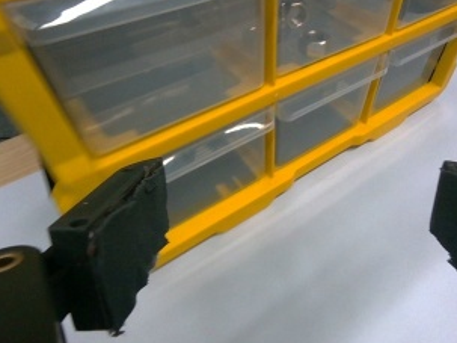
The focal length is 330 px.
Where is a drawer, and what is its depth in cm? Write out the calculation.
Pixel: (147, 52)
Edges: (48, 79), (263, 36)
Size in pixels = √((263 − 48)² + (79 − 36)²) = 219 px
Real size ≈ 11.3 cm
Depth = focal length × real size / size in pixels = 330 × 11.3 / 219 = 17.0 cm
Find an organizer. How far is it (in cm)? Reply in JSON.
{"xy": [233, 79], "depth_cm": 20.2}
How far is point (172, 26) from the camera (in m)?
0.156
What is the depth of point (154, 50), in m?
0.159
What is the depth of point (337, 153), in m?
0.332
